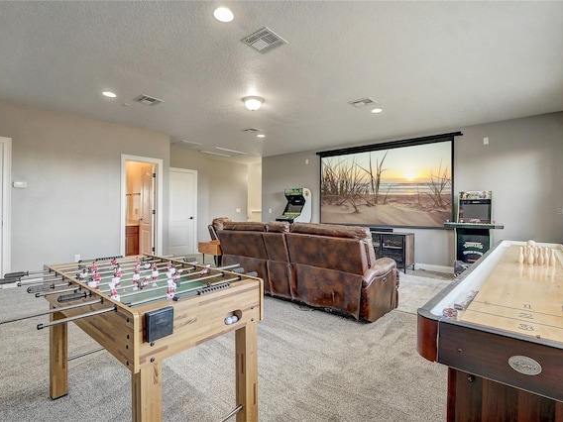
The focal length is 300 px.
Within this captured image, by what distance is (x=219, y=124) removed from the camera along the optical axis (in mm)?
5104

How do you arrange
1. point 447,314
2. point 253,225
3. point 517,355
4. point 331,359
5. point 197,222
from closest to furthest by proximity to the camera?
point 517,355 < point 447,314 < point 331,359 < point 253,225 < point 197,222

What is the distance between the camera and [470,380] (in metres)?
1.01

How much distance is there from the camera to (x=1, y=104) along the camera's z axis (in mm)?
3989

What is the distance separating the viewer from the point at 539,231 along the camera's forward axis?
455 cm

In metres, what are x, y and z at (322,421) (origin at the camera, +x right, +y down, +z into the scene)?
(0.21, 1.11, 1.57)

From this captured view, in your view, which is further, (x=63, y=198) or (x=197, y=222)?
(x=197, y=222)

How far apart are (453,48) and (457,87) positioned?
3.36 ft

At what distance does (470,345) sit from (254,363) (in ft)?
3.19

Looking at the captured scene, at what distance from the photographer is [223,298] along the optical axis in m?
1.29

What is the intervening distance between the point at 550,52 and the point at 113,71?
428 centimetres

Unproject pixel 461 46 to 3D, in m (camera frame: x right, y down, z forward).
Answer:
(1.58, -1.45, 2.64)

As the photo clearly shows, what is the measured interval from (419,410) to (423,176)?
4724 mm

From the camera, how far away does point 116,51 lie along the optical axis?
8.91 ft

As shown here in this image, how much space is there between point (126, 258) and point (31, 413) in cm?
102

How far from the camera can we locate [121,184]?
5.19m

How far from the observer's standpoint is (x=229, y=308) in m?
1.32

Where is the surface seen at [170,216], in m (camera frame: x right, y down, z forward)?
(-2.71, 0.14, 7.18)

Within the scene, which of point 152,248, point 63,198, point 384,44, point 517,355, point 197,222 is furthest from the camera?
point 197,222

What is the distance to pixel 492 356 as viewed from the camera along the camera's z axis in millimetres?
830

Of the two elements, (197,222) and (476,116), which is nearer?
(476,116)

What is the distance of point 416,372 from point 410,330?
76cm

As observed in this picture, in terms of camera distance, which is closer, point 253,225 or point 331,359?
point 331,359
